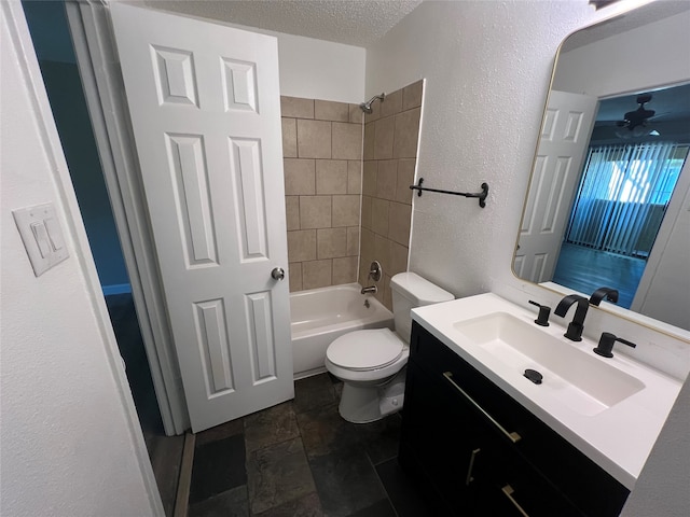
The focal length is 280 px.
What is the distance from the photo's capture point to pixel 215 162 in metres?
1.23

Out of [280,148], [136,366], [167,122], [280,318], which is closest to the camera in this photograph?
[167,122]

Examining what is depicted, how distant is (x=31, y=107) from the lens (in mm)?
537

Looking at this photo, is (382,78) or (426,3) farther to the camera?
(382,78)

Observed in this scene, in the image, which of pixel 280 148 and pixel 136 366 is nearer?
pixel 280 148

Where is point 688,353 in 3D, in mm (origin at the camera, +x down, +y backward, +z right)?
(261, -775, 938)

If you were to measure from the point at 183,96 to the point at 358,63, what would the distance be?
1.55 meters

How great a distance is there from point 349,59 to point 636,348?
236 centimetres

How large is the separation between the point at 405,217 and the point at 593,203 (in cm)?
100

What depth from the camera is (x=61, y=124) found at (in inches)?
110

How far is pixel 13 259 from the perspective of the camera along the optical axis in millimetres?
469

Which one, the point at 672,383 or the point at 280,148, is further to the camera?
the point at 280,148

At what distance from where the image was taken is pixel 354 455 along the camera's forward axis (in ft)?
4.84

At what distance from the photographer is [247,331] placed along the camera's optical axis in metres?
1.53

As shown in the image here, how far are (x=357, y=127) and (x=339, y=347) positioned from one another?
173 cm

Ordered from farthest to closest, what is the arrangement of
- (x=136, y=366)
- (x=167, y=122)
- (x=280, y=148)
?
(x=136, y=366)
(x=280, y=148)
(x=167, y=122)

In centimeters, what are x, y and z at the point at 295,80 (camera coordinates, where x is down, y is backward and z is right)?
(-129, -205, -35)

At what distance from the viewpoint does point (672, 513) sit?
0.35 meters

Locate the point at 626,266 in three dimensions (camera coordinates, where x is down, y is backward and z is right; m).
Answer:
(0.03, -0.92, 0.91)

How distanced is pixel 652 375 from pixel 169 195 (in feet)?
5.81

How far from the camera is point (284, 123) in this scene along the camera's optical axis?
208 cm

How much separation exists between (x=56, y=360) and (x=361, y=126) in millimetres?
2302

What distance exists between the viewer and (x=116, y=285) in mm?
3256
